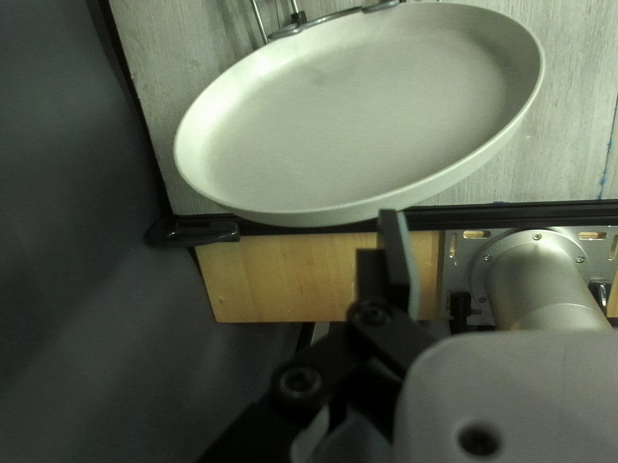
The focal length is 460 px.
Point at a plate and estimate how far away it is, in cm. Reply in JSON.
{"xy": [358, 120], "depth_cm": 33.2}
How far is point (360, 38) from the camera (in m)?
0.418
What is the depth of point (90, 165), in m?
0.437
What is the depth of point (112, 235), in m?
0.456
